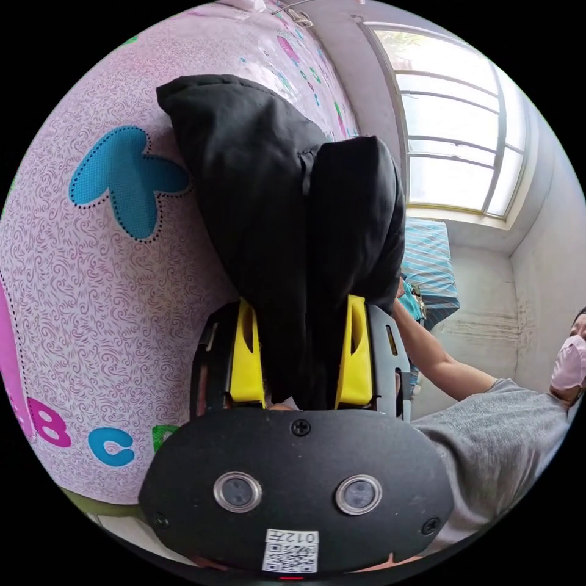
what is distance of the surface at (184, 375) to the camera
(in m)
I'd say 0.134 m.
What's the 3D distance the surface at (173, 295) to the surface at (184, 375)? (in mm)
Just about 76 mm.
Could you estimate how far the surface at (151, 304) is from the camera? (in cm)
10.7 cm, roughly.
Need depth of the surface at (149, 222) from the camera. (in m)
Looks like 0.095 m.
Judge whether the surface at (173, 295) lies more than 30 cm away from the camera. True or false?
False.
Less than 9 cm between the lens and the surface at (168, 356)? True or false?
False.
